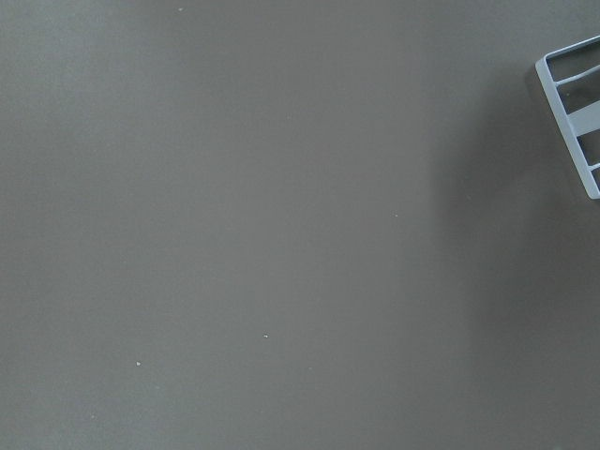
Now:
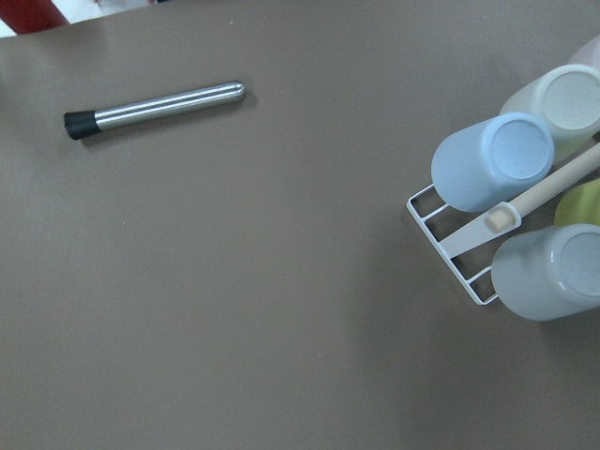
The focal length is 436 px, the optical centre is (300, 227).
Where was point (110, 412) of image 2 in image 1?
[135, 233]
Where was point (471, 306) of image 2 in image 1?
[582, 197]
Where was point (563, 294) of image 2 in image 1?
out of view
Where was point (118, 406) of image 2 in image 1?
[146, 228]
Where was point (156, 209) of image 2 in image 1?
[225, 1]
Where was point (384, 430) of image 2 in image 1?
[453, 313]
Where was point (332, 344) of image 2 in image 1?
[413, 208]
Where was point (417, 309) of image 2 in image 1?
[520, 189]
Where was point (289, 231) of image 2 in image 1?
[388, 64]
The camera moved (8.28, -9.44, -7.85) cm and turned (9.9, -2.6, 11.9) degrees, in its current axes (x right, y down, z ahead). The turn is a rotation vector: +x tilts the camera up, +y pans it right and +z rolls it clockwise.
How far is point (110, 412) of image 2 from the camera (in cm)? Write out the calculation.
Match in image 1: (135, 233)
Lens distortion: small
Corrected for the turn = (135, 233) rotated by (-9.9, 2.6, -11.9) degrees = (166, 341)
Parallax in y = 341 - 412 = -71 px
Pixels from centre = 341 - 227 = 114 px
Depth = (focal length * move down - pixels from centre * move ahead) / parallax = (436 * (-9.44) - 114 * (-7.85)) / (-71) = (-4115.84 - (-894.9)) / (-71) = -3220.94 / (-71) = 45.4 cm
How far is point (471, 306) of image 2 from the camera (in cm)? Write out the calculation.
Match in image 1: (582, 197)
Lens distortion: small
Corrected for the turn = (582, 197) rotated by (-9.9, 2.6, -11.9) degrees = (603, 211)
Parallax in x = 603 - 471 = 132 px
Pixels from centre = 603 - 300 = 303 px
Depth = (focal length * move right - pixels from centre * move ahead) / parallax = (436 * 8.28 - 303 * (-7.85)) / 132 = (3610.08 - (-2378.55)) / 132 = 5988.63 / 132 = 45.4 cm
